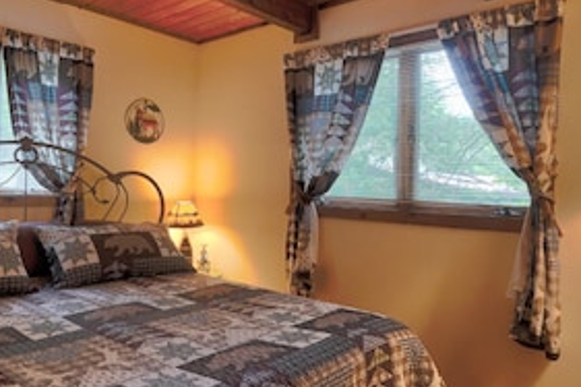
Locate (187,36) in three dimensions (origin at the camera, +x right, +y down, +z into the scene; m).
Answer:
(-0.87, -1.31, 3.83)

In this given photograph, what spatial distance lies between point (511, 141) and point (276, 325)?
1.47 m

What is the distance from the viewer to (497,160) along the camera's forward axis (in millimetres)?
2675

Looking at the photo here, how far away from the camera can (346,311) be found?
7.37ft

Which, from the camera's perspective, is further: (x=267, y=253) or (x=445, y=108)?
(x=267, y=253)

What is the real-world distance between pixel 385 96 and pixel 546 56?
2.96 ft

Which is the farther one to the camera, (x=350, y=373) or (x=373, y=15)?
(x=373, y=15)

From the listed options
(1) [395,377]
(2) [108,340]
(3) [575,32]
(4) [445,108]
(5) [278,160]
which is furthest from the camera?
(5) [278,160]

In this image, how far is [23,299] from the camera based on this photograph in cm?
216

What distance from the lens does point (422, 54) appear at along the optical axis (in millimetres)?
2913

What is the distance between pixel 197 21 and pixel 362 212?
6.08ft

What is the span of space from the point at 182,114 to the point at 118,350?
8.53 ft

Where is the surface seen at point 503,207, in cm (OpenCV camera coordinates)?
(107, 6, 265)

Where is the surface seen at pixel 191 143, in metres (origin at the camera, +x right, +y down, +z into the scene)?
(-0.86, -0.43, 3.99)

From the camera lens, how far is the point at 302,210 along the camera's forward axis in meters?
3.25

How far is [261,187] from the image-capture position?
141 inches

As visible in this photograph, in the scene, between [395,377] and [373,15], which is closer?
[395,377]

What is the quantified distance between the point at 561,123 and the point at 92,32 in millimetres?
2907

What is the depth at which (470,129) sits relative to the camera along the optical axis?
2.76 meters

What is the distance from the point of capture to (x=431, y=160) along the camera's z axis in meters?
2.89

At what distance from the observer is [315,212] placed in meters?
3.24

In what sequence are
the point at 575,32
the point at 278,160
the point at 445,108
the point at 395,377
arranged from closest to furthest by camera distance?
the point at 395,377 < the point at 575,32 < the point at 445,108 < the point at 278,160

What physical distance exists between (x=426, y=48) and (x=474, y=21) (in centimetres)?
35
